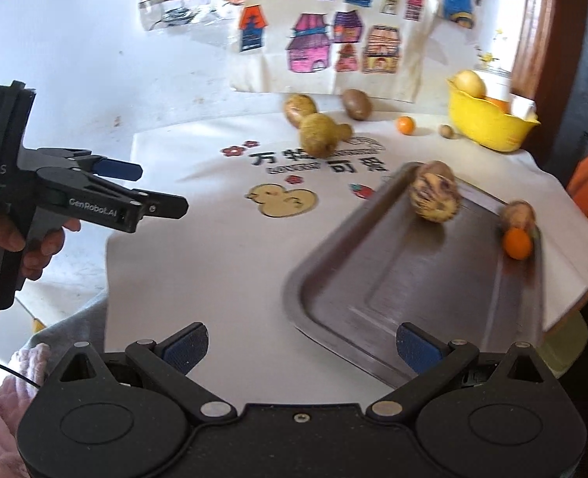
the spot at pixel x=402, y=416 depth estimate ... 5 cm
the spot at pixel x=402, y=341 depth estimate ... 11 cm
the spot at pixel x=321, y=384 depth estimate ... 17 cm
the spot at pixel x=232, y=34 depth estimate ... 37 cm
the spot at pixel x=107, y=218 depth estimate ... 16 cm
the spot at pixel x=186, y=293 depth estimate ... 22 cm
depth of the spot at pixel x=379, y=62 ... 46 cm
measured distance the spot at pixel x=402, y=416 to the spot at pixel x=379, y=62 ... 57 cm
